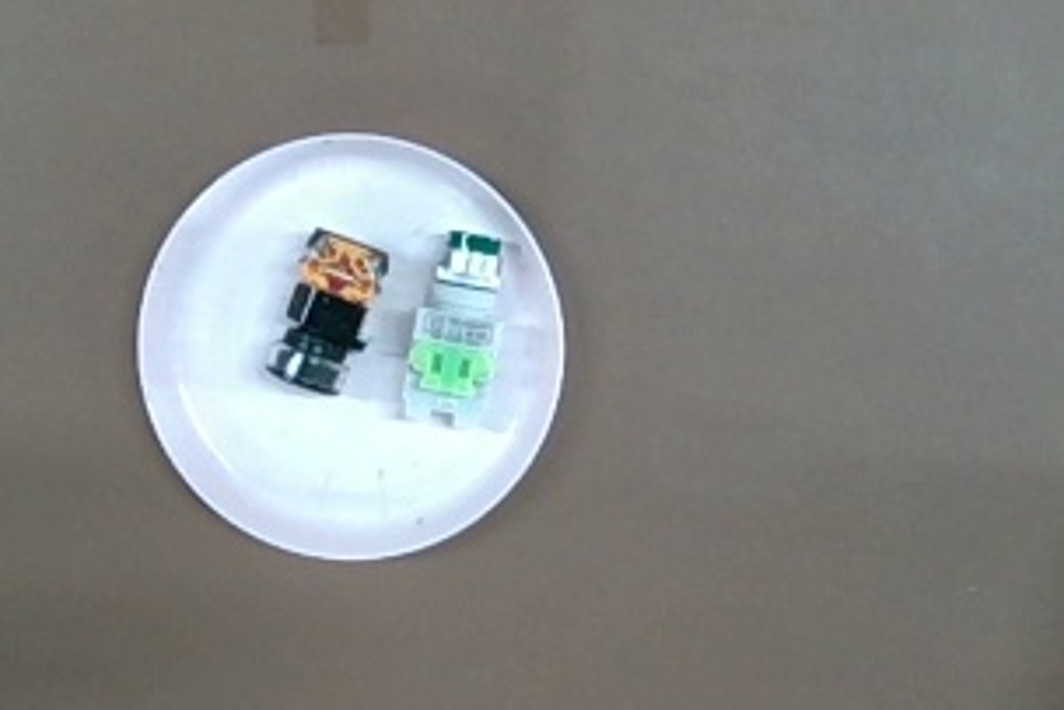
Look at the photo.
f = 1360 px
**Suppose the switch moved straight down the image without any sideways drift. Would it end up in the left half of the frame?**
yes

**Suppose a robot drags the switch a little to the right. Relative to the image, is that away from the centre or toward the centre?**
toward the centre

